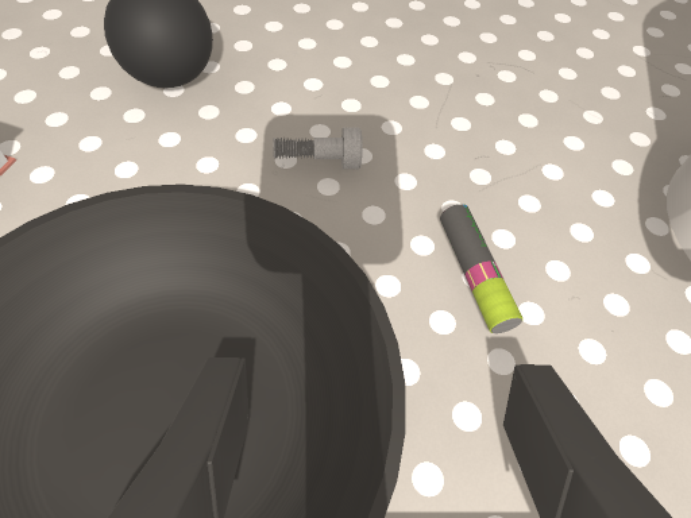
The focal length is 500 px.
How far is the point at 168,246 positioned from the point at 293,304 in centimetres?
4.2

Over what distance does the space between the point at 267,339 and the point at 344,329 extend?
0.025m

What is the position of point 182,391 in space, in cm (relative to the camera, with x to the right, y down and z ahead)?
(-4.4, 3.6, 13.4)

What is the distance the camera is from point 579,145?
201mm

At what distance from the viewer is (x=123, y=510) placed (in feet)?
0.269

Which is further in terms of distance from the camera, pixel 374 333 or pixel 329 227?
pixel 329 227

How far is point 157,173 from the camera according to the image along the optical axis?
0.181 meters

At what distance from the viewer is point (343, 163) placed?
0.585 feet

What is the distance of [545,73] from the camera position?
0.740ft

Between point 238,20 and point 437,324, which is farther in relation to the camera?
point 238,20

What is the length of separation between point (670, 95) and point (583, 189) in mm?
80

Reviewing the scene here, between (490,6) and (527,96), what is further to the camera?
(490,6)

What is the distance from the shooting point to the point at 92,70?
21.1 cm

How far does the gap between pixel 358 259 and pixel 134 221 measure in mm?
70

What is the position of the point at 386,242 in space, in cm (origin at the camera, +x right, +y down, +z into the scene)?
(1.4, -0.6, 17.0)

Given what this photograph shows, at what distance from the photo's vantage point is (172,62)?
18.4 centimetres

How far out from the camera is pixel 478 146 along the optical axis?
7.78 inches

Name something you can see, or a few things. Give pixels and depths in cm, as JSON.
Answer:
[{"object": "battery", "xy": [481, 270], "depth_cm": 15.3}, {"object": "ball", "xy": [159, 39], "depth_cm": 17.8}, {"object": "bowl", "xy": [146, 332], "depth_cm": 14.3}, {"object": "bolt", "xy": [325, 147], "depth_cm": 17.8}]
